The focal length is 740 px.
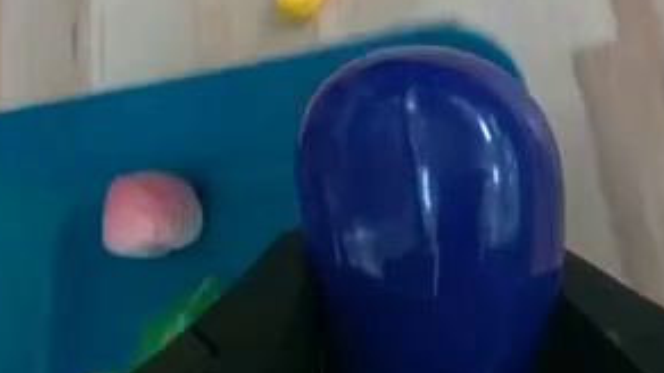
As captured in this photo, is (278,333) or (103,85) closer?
(278,333)

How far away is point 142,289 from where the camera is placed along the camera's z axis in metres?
0.24

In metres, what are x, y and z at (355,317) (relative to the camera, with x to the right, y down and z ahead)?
(0.003, 0.014, 0.084)

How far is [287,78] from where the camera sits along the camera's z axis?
0.17 m

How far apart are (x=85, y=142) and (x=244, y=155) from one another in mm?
45

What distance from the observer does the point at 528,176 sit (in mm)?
79

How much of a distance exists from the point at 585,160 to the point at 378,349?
0.431 feet

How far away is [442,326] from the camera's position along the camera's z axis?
3.16 inches

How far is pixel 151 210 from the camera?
8.67 inches

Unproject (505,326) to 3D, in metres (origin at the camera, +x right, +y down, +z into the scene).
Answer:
(0.019, 0.015, 0.081)

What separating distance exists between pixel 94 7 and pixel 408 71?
222 mm

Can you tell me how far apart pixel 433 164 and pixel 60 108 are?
0.13m

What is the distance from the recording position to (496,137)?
79 millimetres

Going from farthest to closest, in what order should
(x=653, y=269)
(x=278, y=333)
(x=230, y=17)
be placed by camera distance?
(x=230, y=17)
(x=653, y=269)
(x=278, y=333)

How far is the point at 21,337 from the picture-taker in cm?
24.7

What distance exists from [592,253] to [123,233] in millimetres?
132

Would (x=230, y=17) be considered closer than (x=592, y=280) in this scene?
No

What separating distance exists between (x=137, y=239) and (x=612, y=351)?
6.67 inches

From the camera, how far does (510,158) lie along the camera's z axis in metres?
0.08

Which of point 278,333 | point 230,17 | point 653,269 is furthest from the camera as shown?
point 230,17

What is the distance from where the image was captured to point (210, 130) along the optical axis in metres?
0.20

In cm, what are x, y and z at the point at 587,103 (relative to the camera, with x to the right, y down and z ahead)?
(6.9, -2.3, 19.8)
